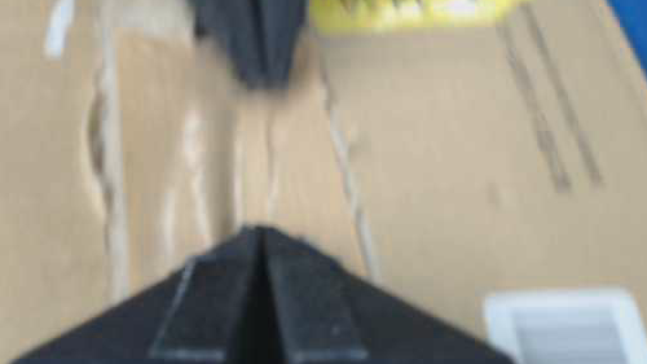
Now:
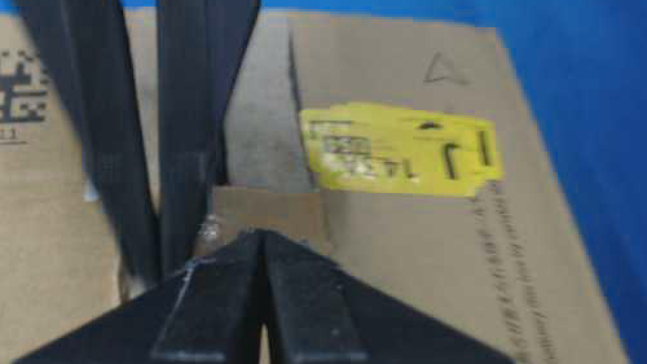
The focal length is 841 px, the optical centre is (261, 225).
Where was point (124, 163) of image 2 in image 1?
moved
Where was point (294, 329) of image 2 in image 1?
on the gripper
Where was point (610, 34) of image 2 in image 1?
out of view
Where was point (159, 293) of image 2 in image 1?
on the gripper
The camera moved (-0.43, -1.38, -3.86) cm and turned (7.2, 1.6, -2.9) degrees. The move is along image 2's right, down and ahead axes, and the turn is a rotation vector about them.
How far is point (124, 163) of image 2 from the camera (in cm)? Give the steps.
Match in image 1: it moved, so can't triangulate
Estimated depth ~ 16.7 cm
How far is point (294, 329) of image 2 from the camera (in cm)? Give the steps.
Match in image 1: it moves with the camera, so can't triangulate
Estimated depth ~ 10.6 cm
